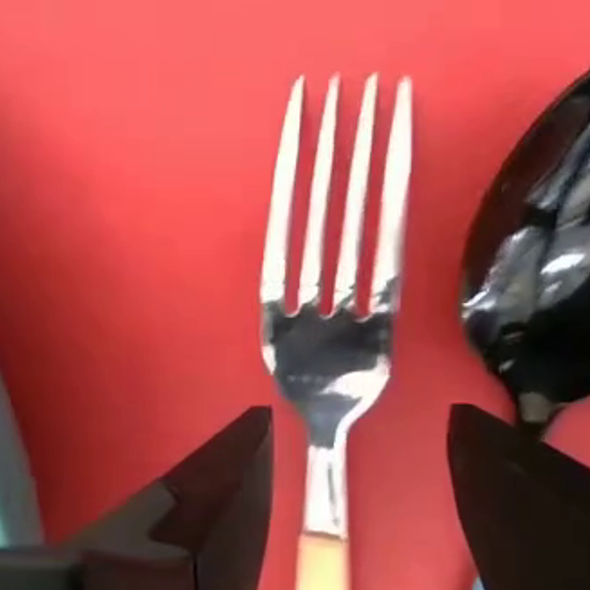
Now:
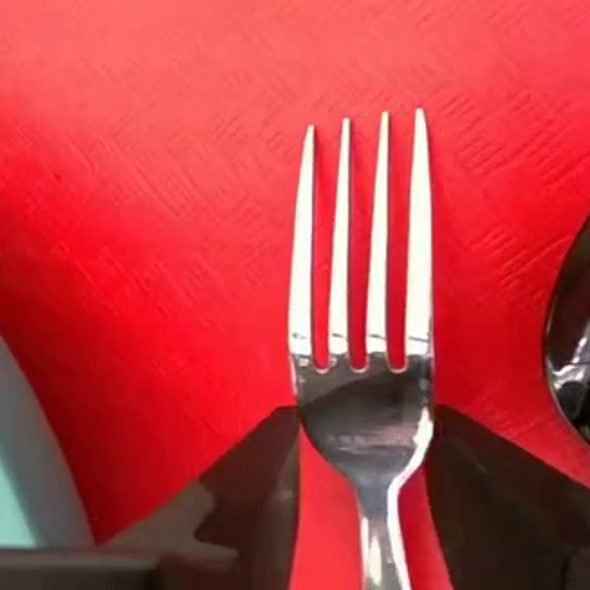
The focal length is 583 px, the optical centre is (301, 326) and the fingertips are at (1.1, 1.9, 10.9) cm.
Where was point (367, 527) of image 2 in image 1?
[315, 461]
